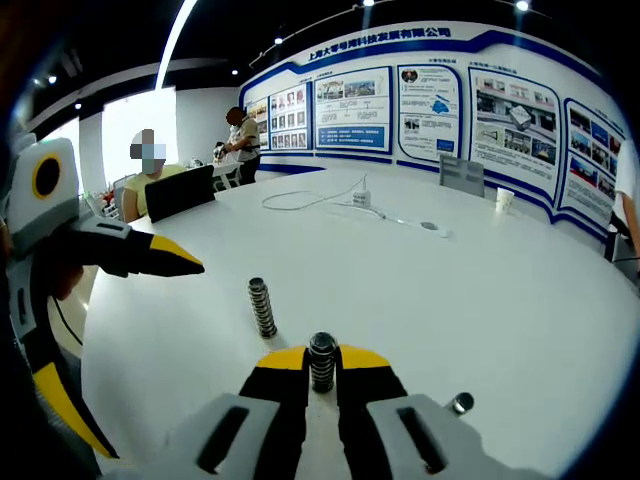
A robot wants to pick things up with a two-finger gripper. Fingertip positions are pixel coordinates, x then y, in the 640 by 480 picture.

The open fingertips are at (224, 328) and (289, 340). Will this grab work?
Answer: No

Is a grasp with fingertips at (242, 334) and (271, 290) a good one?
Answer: Yes

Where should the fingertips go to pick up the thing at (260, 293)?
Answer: [[240, 308], [287, 314]]

